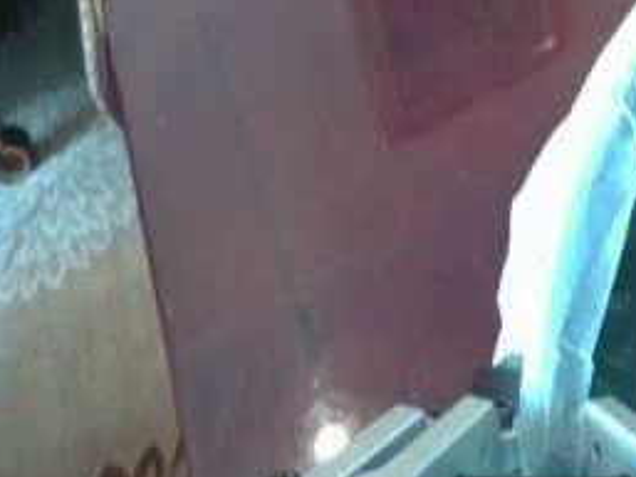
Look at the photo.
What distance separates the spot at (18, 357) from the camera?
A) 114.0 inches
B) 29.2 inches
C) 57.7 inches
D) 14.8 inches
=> C
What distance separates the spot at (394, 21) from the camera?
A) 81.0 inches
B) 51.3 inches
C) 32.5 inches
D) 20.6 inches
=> C
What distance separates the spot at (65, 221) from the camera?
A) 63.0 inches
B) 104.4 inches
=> A
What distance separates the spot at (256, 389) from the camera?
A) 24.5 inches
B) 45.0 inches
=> A
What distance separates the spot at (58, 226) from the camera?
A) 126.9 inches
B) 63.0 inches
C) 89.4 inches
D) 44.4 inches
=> B
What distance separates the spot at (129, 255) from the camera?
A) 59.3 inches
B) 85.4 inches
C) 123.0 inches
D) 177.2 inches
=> A
